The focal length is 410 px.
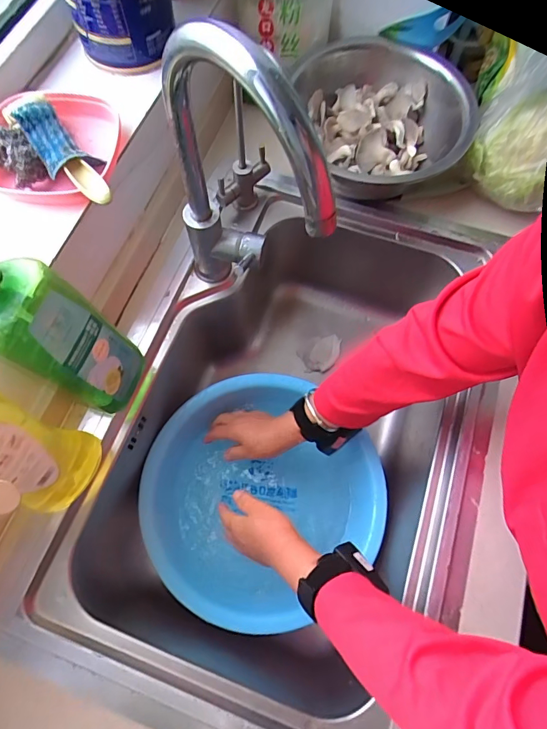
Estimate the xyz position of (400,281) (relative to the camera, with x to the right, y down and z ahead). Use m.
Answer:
(0.218, -0.142, 0.712)

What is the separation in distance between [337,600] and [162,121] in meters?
0.550

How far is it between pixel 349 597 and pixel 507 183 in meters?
0.552

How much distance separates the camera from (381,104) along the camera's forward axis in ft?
2.068

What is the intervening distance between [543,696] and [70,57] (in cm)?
76.2

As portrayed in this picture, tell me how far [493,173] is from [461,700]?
1.936ft

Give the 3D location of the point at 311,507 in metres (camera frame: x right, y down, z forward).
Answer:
(0.060, 0.223, 0.649)

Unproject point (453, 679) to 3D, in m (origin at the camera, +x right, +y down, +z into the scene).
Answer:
(0.122, 0.212, 0.282)

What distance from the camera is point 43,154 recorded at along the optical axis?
1.439ft

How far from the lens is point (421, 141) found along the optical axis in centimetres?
62.8

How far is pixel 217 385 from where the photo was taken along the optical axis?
2.075 ft

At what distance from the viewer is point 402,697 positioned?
11.74 inches

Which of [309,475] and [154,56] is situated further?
[309,475]

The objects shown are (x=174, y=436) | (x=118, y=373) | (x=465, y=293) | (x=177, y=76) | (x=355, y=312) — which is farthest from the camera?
(x=355, y=312)

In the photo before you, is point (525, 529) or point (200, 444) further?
point (200, 444)

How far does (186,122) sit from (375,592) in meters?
0.447

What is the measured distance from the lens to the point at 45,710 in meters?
0.418

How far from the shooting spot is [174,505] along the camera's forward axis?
2.029ft

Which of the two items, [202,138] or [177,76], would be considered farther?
[202,138]

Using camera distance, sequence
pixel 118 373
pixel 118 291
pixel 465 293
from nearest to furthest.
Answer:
pixel 465 293
pixel 118 373
pixel 118 291

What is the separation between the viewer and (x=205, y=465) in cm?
65.0

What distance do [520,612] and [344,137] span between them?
2.081 ft

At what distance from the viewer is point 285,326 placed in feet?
2.532
